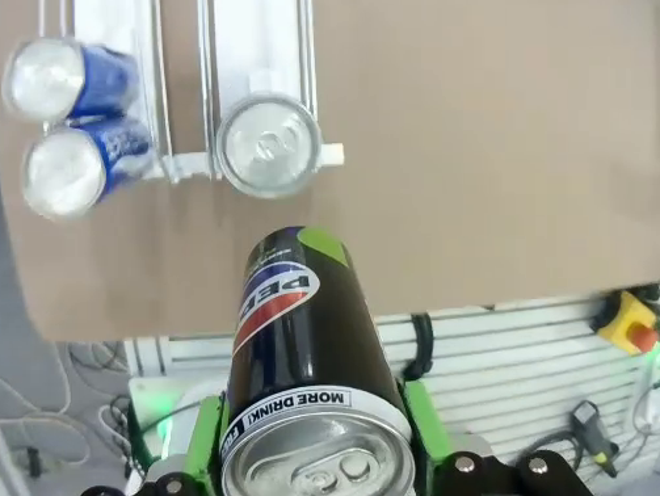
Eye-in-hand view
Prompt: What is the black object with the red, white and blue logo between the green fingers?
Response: It is a Pepsi drink can.

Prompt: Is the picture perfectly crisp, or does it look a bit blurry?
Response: It looks a bit blurry, especially around the cans at the upper left.

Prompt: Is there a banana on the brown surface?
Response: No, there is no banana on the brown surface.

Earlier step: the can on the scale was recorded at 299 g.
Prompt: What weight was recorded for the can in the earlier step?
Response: 299 g

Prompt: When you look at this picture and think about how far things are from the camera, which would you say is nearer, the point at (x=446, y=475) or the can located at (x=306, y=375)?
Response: The point at (x=446, y=475)

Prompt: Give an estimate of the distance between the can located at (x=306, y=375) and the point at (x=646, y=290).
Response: Roughly 73.8 centimetres

